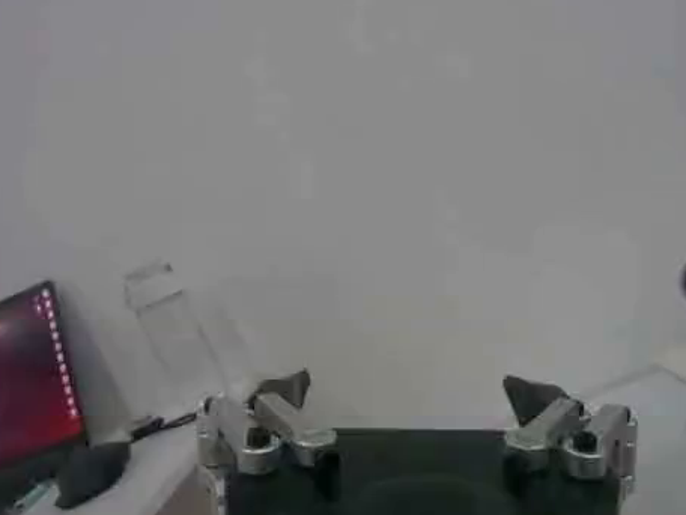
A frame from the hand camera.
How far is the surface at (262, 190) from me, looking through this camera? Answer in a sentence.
The distance from the camera to the surface at (262, 190) is 71.5cm.
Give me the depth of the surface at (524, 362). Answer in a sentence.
The camera sees the surface at (524, 362) at a depth of 68.6cm.
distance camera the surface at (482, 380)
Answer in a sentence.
From where the picture was taken, the surface at (482, 380) is about 70.1cm away.
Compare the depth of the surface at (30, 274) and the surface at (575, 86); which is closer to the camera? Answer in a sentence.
The nearer to the camera, of the surface at (30, 274) and the surface at (575, 86), is the surface at (575, 86).
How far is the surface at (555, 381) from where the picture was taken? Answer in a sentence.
The depth at the surface at (555, 381) is 68.2cm.
